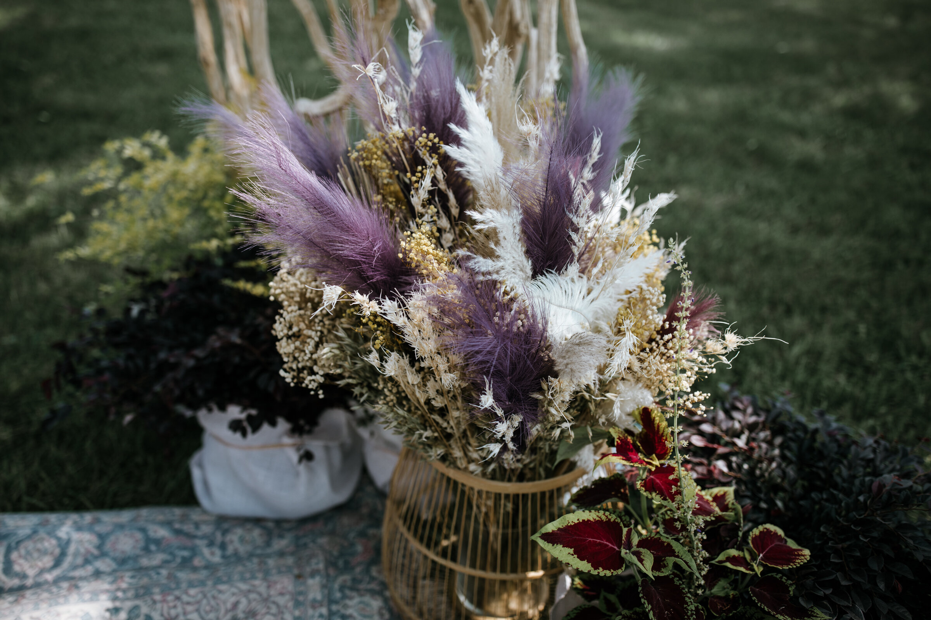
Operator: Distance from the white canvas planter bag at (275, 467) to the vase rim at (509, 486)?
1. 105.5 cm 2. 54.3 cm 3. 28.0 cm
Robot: 2
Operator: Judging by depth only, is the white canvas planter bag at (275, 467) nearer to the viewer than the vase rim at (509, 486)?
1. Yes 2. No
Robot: 2
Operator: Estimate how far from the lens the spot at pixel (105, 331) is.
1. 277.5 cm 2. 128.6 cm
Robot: 2
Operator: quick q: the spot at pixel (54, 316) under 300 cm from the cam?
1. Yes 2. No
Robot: 1
